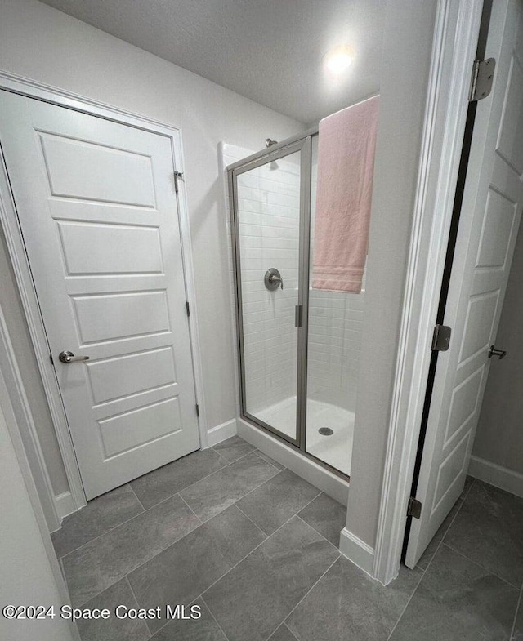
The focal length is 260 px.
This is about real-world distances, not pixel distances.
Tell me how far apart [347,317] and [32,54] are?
245 cm

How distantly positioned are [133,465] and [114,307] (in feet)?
3.49

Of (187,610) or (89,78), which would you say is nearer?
(187,610)

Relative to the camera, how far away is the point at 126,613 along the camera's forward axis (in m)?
1.07

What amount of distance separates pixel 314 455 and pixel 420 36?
1.95 m

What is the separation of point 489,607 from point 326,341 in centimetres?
173

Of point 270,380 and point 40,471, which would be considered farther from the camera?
point 270,380

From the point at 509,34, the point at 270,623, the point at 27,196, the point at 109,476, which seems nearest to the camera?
the point at 509,34

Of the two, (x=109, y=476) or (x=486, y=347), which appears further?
(x=109, y=476)

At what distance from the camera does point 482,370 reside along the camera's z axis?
1.34 metres

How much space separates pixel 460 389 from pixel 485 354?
35 centimetres

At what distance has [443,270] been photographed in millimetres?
867

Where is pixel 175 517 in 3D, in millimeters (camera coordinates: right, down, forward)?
(-490, 1118, 1479)

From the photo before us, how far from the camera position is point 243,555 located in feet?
4.14

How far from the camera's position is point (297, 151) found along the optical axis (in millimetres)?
1421

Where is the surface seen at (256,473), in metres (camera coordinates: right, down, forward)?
(-0.04, 1.05, 1.78)

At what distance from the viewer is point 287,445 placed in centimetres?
183

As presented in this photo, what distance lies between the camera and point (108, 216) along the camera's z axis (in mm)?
1443

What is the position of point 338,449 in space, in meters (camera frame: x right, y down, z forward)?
(0.54, 0.90, 1.81)

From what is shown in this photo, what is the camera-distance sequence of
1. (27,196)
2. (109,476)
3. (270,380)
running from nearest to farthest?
(27,196) → (109,476) → (270,380)

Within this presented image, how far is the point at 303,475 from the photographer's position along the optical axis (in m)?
1.72

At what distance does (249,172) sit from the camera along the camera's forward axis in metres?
1.80

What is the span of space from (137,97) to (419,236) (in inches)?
65.8
